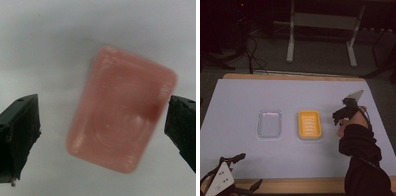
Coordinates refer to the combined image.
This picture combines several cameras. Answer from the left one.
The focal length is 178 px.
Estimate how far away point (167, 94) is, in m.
0.11
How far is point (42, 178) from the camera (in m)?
0.16
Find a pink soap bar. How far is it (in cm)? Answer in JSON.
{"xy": [122, 108], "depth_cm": 11.2}
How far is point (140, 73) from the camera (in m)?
0.11
